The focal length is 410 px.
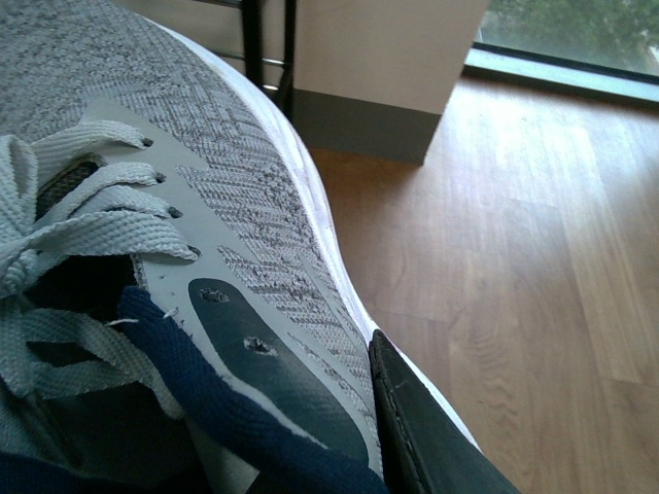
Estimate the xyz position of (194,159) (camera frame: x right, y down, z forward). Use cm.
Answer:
(-3.5, -2.4, 10.6)

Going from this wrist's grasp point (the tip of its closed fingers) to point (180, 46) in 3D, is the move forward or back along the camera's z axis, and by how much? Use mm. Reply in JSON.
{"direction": "forward", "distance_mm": 31}

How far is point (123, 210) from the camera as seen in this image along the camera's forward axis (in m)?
0.079

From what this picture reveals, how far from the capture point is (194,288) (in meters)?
0.072

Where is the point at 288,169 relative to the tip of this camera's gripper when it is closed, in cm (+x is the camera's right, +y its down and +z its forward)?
(-2.0, -4.7, 1.9)

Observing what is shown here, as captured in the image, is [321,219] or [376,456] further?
[321,219]

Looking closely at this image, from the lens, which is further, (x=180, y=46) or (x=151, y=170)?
(x=180, y=46)

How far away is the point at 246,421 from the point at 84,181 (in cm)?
6.1

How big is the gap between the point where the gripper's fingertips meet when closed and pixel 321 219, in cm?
3.9

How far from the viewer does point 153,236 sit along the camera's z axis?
75mm

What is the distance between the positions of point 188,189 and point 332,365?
0.175 ft

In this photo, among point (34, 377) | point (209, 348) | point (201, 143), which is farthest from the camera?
point (201, 143)

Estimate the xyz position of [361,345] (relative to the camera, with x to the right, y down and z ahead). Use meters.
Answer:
(0.007, 0.019, 0.085)

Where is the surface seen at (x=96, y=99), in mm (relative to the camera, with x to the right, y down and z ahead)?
(-67, -44, 117)

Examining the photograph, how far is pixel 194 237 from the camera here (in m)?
0.083

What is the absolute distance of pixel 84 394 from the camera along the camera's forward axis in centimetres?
8.8

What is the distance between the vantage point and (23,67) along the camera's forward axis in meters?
0.124

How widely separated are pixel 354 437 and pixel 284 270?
3.8cm

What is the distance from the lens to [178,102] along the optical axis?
0.118 meters

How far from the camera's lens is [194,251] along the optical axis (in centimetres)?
8.0

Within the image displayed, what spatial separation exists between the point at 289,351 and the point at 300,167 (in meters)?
0.074

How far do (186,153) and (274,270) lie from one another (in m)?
0.043

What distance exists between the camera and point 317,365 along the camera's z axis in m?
0.072

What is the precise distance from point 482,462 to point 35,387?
8.8 centimetres

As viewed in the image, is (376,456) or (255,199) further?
(255,199)

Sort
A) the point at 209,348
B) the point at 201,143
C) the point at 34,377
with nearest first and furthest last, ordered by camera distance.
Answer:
the point at 209,348 → the point at 34,377 → the point at 201,143
